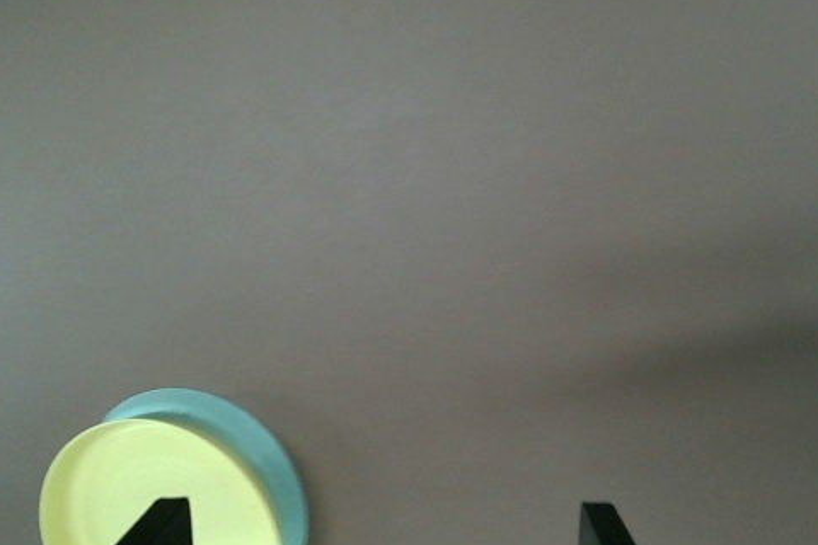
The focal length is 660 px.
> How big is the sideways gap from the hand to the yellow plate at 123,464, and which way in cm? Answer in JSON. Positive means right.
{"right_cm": -20.8}
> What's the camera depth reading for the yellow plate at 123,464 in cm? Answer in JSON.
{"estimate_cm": 46.2}
